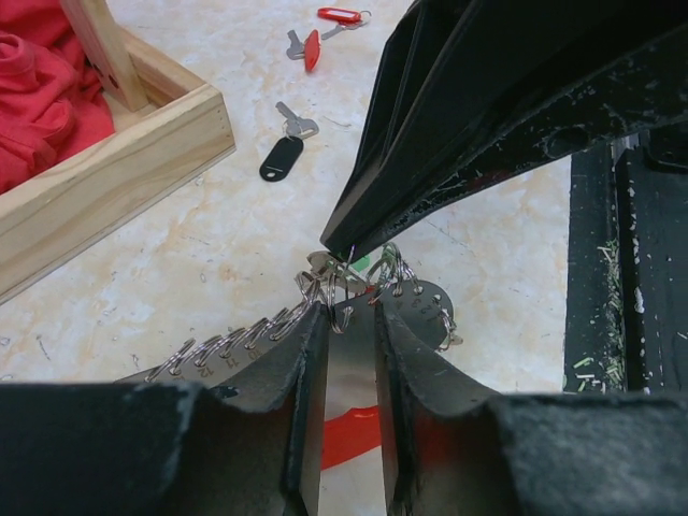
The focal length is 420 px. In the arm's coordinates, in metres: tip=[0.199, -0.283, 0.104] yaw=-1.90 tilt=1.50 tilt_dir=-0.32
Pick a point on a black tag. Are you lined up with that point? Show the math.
Black tag: at (287, 149)
Going straight down, the gripper lands at: (352, 312)
Error right in the picture ≈ -0.056 m
Error up in the picture ≈ 0.189 m
Picture right, in the arm's axes = (cos(yaw), sin(yaw)) = (cos(-1.90), sin(-1.90)) = (-0.323, -0.946)
Picture up, in the arm's axes = (-sin(yaw), cos(yaw)) = (0.946, -0.323)
Move = error right × picture right + error up × picture up = -0.056 × (-0.323, -0.946) + 0.189 × (0.946, -0.323) = (0.197, -0.008) m
Target = tip + move = (0.199, -0.283) + (0.197, -0.008) = (0.396, -0.291) m
Length of the move = √(0.197² + (-0.008)²) = 0.197 m
Lined up (within 0.02 m)? 0.197 ≥ 0.02, so no
